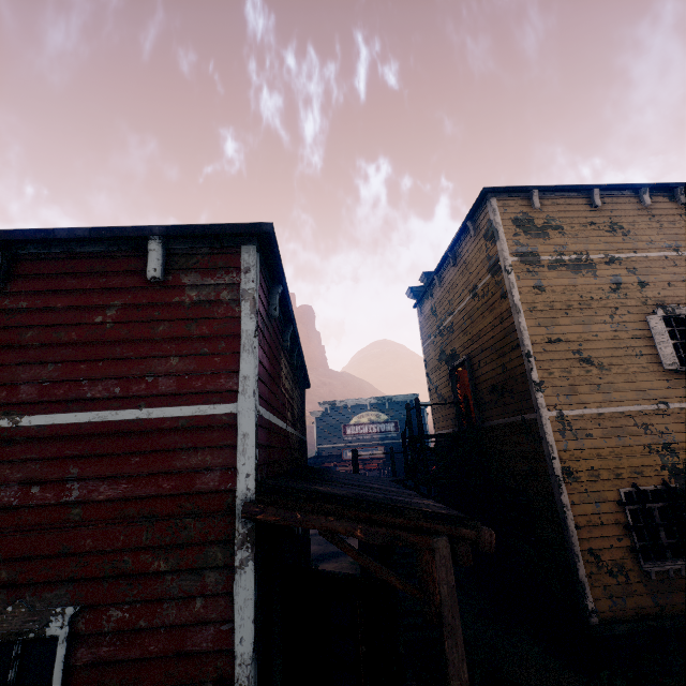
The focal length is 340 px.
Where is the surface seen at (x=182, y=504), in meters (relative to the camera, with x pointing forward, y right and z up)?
(3.36, -1.57, -1.58)

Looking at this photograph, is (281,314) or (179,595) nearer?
(179,595)

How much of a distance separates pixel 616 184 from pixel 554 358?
5.65 m

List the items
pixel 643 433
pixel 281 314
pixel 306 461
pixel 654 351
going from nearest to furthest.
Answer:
pixel 281 314 < pixel 643 433 < pixel 654 351 < pixel 306 461

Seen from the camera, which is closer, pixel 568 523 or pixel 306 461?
pixel 568 523

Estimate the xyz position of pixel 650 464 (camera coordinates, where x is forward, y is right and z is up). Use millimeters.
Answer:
(7566, 6774, -2684)

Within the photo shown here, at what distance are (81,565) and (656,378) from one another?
36.6 feet

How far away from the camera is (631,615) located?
263 inches

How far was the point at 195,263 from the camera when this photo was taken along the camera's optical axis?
163 inches

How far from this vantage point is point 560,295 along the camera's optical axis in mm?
8750

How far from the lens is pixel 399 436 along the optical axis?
98.1ft

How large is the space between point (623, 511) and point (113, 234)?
34.1 ft

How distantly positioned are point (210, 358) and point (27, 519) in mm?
2215

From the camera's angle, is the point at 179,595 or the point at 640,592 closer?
the point at 179,595

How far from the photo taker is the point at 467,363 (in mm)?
11398

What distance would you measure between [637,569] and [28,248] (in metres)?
11.6

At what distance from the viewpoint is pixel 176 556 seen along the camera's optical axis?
321 cm

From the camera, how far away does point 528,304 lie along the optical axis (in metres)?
8.64

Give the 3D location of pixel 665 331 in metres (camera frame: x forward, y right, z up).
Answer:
(8.51, 7.99, 0.28)

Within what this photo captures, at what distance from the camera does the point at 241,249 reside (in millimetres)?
4203

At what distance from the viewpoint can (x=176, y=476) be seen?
343cm

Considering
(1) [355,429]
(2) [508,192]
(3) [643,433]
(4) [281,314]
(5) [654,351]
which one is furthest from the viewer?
(1) [355,429]

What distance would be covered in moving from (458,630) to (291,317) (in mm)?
5170
